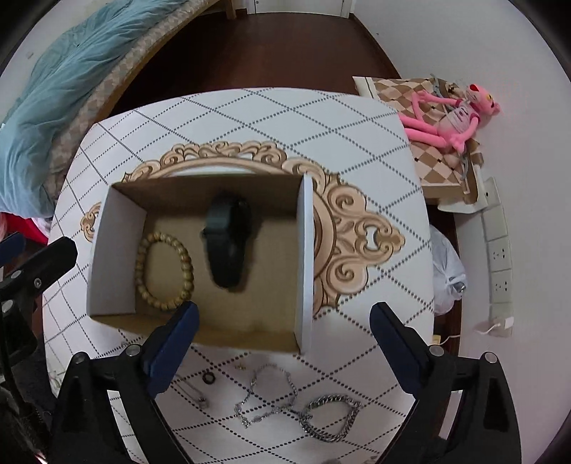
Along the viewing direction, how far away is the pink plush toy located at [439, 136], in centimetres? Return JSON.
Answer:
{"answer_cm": 50.1}
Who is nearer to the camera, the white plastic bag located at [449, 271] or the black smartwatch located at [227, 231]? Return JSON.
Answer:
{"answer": "black smartwatch"}
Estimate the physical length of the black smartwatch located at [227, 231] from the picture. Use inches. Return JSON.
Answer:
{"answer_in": 3.0}
